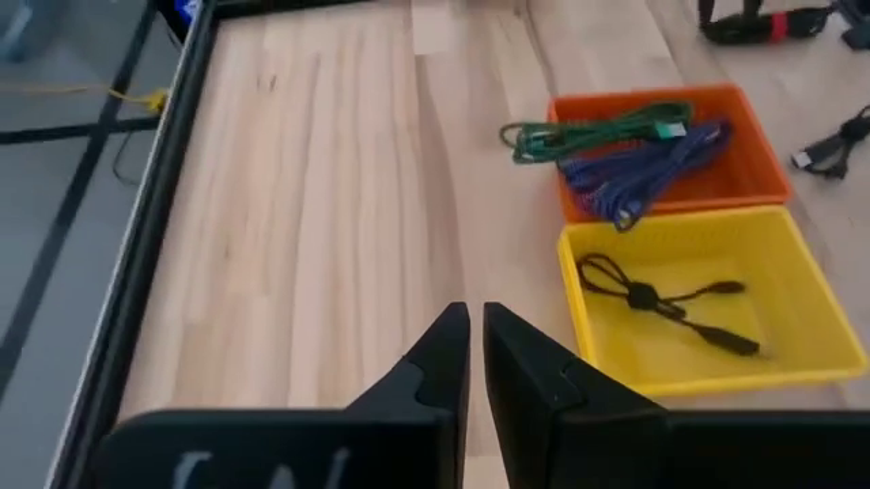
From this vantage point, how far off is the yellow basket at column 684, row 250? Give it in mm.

Roughly 325 millimetres.

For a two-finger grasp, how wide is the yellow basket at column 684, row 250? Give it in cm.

It measures about 15.6 centimetres.

